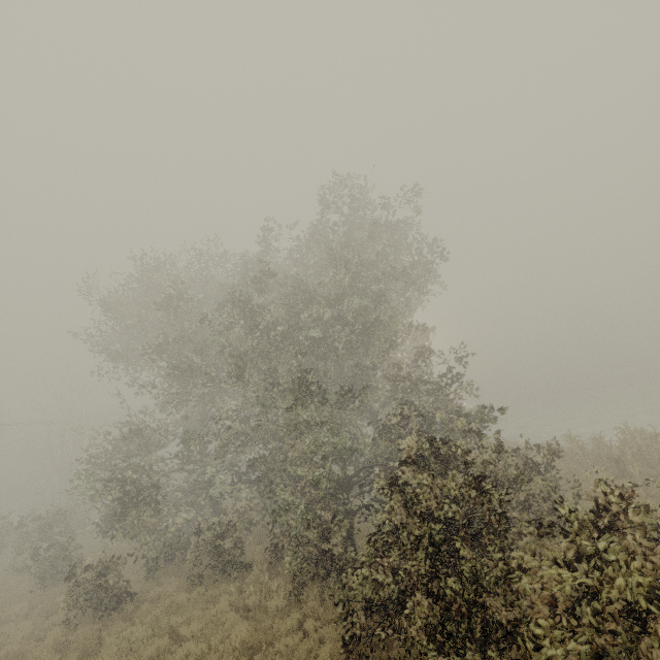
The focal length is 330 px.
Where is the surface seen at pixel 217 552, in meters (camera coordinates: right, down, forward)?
(-4.39, 8.65, 12.84)

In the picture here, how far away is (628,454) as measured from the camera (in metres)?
15.2

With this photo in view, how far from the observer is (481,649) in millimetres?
5582

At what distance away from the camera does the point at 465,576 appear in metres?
6.18

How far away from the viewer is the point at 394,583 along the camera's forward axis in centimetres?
717

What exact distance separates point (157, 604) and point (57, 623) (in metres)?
4.04

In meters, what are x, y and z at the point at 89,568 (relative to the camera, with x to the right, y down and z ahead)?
(-8.92, 8.84, 12.22)

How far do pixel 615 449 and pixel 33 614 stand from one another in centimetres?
2661

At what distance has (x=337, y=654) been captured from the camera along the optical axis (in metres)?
7.53

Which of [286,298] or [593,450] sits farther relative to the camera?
[593,450]

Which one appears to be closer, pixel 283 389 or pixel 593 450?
pixel 283 389

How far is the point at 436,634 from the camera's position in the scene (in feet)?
19.4

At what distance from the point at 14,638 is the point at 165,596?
15.2 ft

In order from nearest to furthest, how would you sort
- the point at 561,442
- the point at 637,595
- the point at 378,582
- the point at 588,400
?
the point at 637,595 < the point at 378,582 < the point at 561,442 < the point at 588,400

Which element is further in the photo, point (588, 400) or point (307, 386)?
point (588, 400)

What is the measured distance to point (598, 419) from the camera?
111 feet

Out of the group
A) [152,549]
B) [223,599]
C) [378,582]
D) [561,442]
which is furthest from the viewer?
[561,442]
